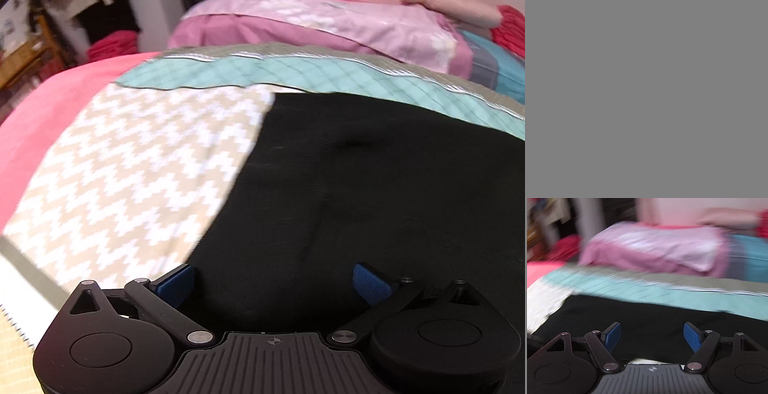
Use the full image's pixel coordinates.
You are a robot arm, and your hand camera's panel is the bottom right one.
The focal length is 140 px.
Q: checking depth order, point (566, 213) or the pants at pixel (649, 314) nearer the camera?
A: The pants at pixel (649, 314), I think.
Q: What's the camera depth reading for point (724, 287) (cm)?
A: Close to 33.8 cm.
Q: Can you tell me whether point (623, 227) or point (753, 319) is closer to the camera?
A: Pretty sure it's point (753, 319).
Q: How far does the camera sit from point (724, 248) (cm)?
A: Close to 66.7 cm.
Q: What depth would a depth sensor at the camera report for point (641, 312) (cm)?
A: About 31.6 cm.
